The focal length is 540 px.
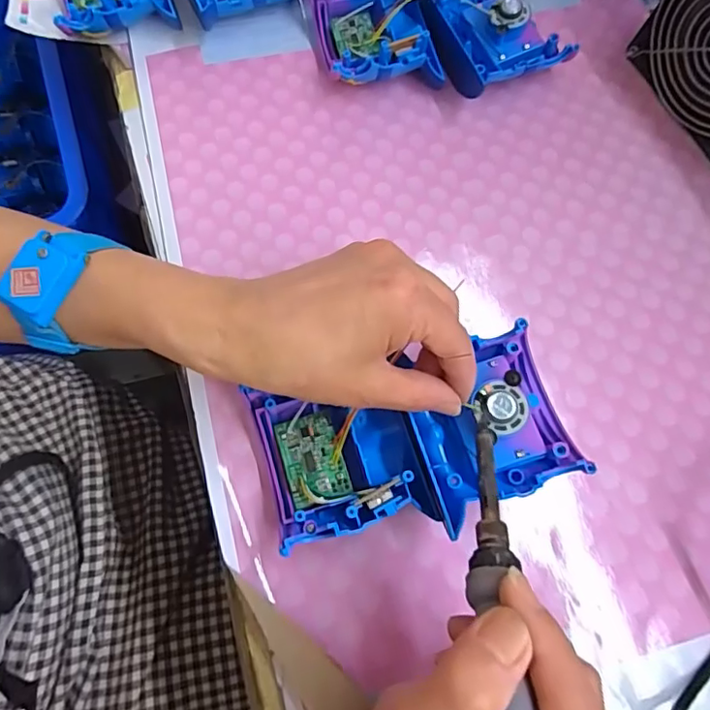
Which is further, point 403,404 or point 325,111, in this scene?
point 325,111

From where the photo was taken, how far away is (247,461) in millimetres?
305

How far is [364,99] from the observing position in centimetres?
36.9

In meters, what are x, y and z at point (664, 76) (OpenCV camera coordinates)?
(0.218, -0.199, 0.377)

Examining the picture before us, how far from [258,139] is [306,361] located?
0.203 metres

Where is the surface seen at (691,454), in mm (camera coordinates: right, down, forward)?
(186, 52, 328)

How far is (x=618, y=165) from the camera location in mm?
375

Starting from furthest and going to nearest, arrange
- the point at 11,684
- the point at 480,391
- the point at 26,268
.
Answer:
1. the point at 11,684
2. the point at 480,391
3. the point at 26,268

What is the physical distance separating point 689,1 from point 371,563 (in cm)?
39.7

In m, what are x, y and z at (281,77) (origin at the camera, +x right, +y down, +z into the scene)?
(-0.053, -0.199, 0.364)

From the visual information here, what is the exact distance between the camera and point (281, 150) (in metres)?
0.353

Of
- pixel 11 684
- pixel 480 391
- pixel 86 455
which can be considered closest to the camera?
pixel 480 391

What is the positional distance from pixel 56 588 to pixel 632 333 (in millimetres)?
413

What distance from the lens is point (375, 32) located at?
0.355 meters

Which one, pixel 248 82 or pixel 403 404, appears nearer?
pixel 403 404

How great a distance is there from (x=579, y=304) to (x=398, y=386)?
163 millimetres

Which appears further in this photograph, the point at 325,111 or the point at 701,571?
the point at 325,111

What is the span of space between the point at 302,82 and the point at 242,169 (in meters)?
0.083

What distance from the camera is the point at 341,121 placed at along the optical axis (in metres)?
0.363

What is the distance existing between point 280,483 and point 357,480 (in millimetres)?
39

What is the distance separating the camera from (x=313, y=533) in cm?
27.4

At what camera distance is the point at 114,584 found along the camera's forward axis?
1.442 ft

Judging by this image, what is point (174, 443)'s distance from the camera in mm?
507
